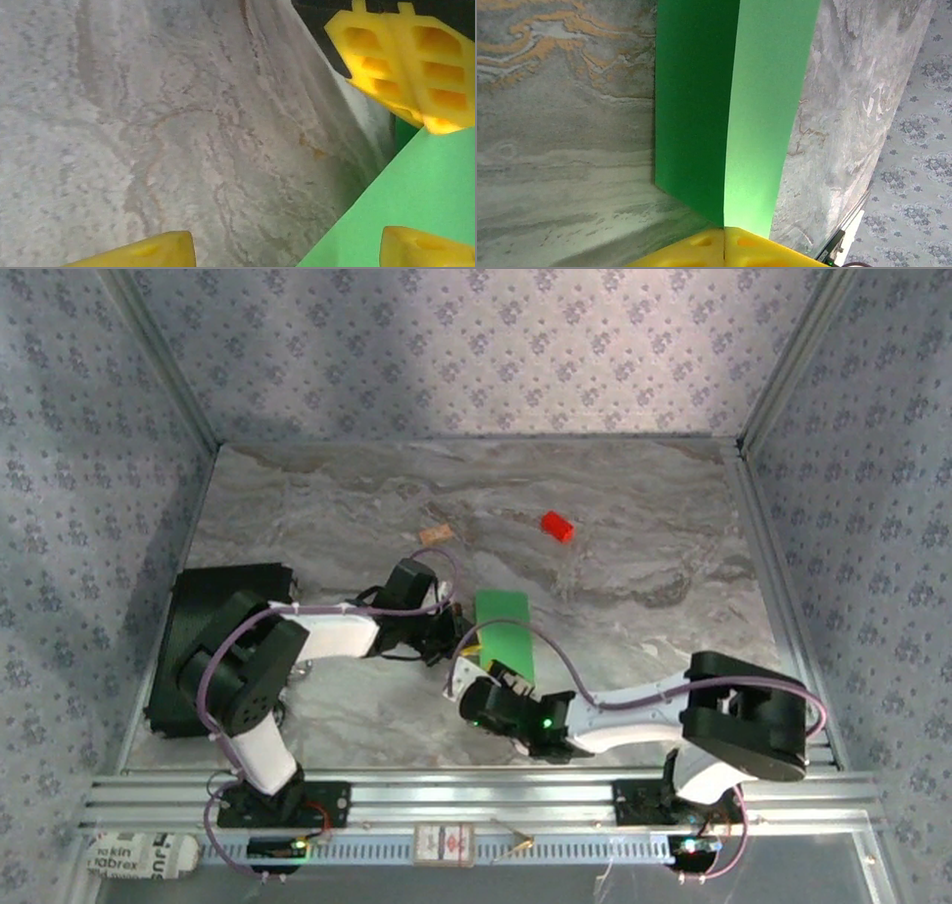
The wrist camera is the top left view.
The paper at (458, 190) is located 8 cm from the end effector's fingertips.
